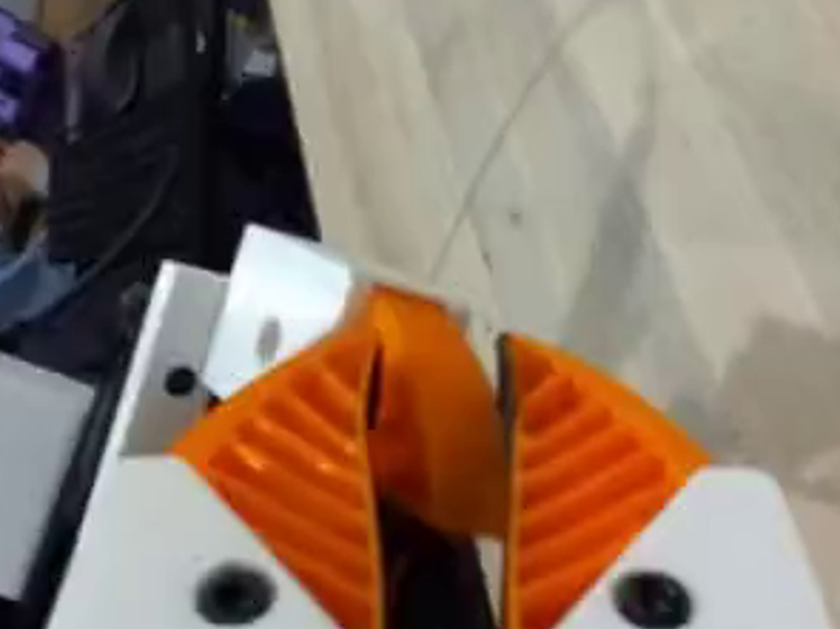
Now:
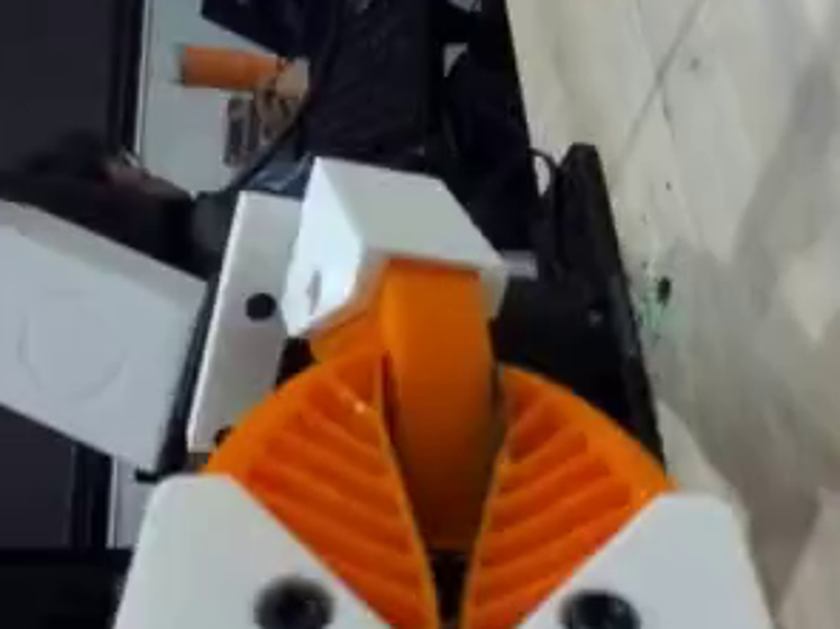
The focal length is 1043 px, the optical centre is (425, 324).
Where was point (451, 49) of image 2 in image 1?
[221, 160]
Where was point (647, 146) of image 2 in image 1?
[456, 277]
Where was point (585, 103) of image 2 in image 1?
[391, 237]
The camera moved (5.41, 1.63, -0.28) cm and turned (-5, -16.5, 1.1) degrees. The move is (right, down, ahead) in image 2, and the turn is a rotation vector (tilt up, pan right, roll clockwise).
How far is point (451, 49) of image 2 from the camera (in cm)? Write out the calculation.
Same point in image 1: (221, 160)
Lens distortion: small
With the camera's turn undone = (221, 160) rotated by (5, 16.5, -1.1) degrees = (519, 69)
Parallax in x = 519 − 451 = 68 px
Pixels from centre = 519 − 425 = 94 px
Depth = (focal length × move right − pixels from centre × move ahead) / parallax = (1043 × 5.41 − 94 × (-0.28)) / 68 = (5642.63 − (-26.32)) / 68 = 5668.95 / 68 = 83.4 cm
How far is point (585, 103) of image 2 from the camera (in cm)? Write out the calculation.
Same point in image 1: (391, 237)
Lens distortion: small
With the camera's turn undone = (391, 237) rotated by (5, 16.5, -1.1) degrees = (696, 137)
Parallax in x = 696 − 585 = 111 px
Pixels from centre = 696 − 425 = 271 px
Depth = (focal length × move right − pixels from centre × move ahead) / parallax = (1043 × 5.41 − 271 × (-0.28)) / 111 = (5642.63 − (-75.88)) / 111 = 5718.51 / 111 = 51.5 cm
